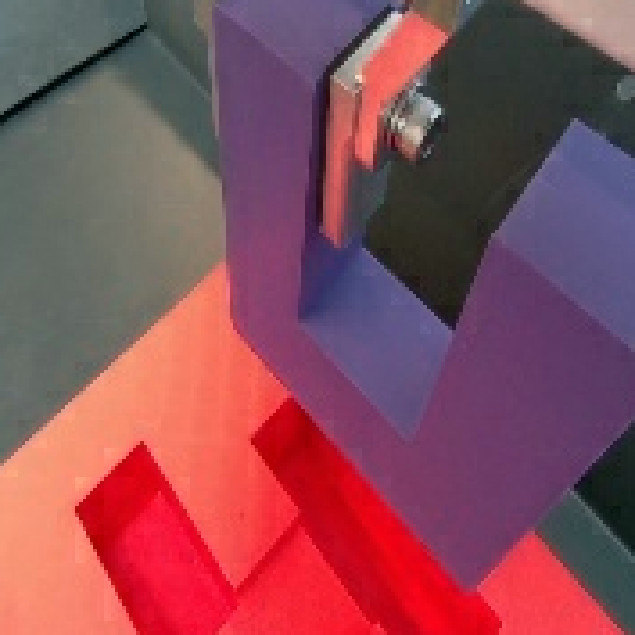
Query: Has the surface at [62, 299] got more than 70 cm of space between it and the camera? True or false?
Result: False
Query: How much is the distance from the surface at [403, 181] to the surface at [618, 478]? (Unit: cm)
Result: 15.1 cm
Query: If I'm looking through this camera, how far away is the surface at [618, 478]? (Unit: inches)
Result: 11.0 in
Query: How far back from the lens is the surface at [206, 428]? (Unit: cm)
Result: 24.0 cm
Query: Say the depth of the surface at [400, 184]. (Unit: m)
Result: 0.315 m
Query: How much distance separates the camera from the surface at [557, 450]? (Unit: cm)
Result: 11.5 cm
